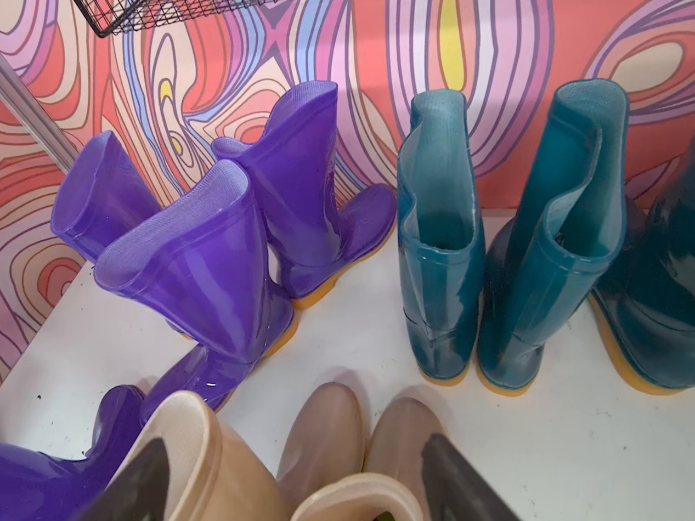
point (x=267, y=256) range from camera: 40.2 cm
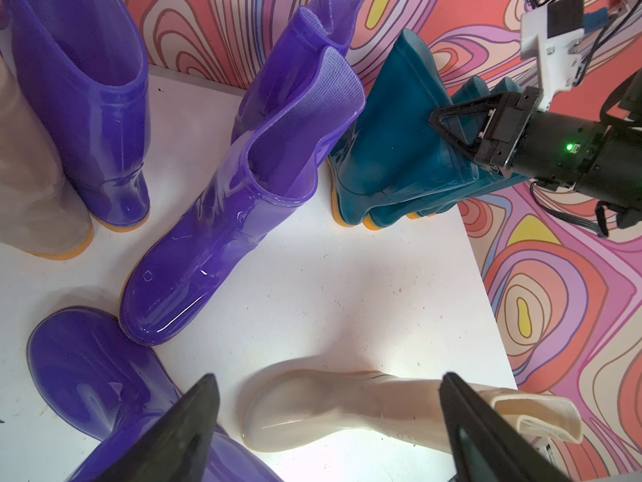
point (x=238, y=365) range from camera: 37.3 cm
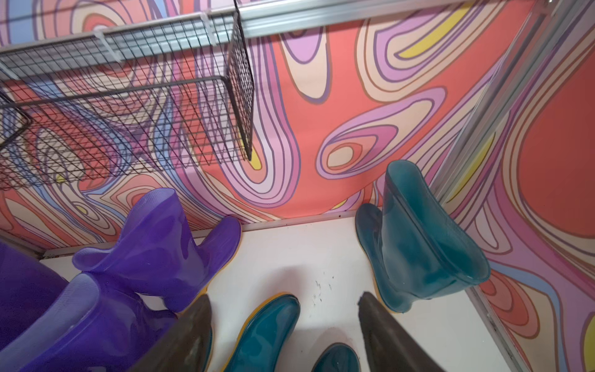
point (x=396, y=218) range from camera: 29.8 cm
